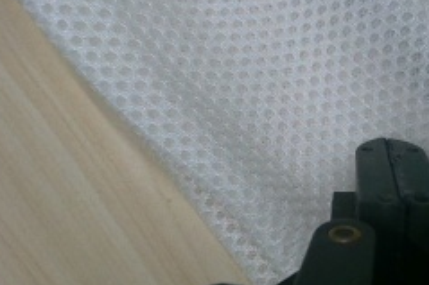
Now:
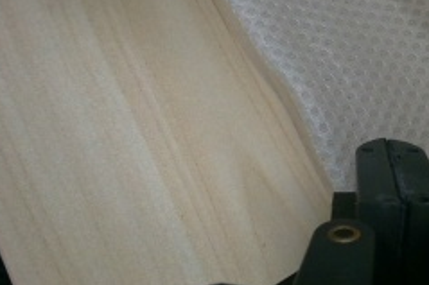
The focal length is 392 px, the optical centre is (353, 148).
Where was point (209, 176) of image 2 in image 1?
[114, 153]
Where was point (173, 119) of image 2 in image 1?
[76, 112]
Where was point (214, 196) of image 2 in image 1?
[121, 169]
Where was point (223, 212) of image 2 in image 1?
[131, 180]
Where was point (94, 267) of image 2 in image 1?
[43, 248]
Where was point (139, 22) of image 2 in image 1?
[32, 36]
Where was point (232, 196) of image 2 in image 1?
[136, 165]
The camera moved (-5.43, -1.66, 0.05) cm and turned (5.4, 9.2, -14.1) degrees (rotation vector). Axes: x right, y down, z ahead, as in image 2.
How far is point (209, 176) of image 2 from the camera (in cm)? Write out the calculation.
Same point in image 1: (114, 153)
Lens distortion: small
Without the rotation = (114, 153) rotated by (-5.4, -9.2, 14.1) degrees = (21, 119)
Disparity in x = 21 - 209 = -188 px
Pixels from centre = 21 - 353 = -332 px
Depth = (focal length * move right - pixels from centre * move ahead) / disparity = (392 * (-5.43) - (-332) * 0.05) / (-188) = (-2128.56 - (-16.6)) / (-188) = -2111.96 / (-188) = 11.2 cm
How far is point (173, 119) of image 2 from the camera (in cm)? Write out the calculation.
Same point in image 1: (76, 112)
Lens distortion: small
Without the rotation = (76, 112) rotated by (-5.4, -9.2, 14.1) degrees = (-10, 63)
Disparity in x = -10 - 173 = -183 px
Pixels from centre = -10 - 353 = -363 px
Depth = (focal length * move right - pixels from centre * move ahead) / disparity = (392 * (-5.43) - (-363) * 0.05) / (-183) = (-2128.56 - (-18.15)) / (-183) = -2110.41 / (-183) = 11.5 cm
